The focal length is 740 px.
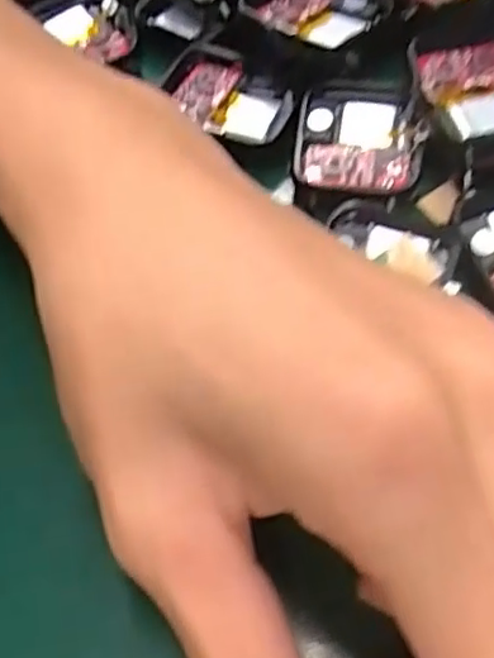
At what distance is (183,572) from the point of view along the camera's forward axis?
13.0cm

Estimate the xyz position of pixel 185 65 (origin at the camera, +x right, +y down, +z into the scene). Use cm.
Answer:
(-2.0, -8.5, 24.6)

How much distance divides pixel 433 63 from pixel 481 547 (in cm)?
16.2

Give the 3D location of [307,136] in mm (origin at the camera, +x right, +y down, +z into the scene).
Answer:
(18, -58, 226)

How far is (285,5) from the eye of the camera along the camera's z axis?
24.4cm

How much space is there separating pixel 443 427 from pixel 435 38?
6.28 inches

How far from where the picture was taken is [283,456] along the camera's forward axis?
11.2cm

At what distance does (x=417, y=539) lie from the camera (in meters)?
0.106

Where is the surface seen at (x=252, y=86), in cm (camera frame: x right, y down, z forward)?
(0.2, -7.7, 24.0)

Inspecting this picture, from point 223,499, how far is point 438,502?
41 mm

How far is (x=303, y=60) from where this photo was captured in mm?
233

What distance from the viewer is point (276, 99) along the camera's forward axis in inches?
9.41

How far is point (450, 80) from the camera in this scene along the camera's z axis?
0.724ft

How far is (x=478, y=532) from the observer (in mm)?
105

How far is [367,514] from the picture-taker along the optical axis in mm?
106
